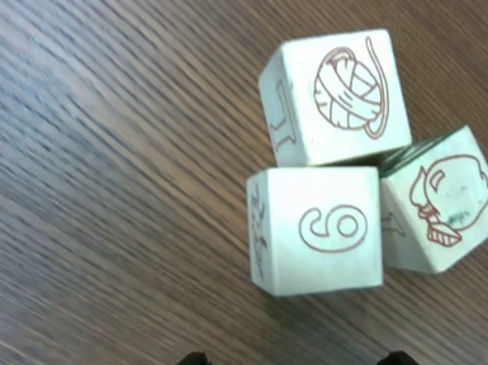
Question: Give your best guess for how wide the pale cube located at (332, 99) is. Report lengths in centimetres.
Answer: 3.7

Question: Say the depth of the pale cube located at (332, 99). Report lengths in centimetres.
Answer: 9.9

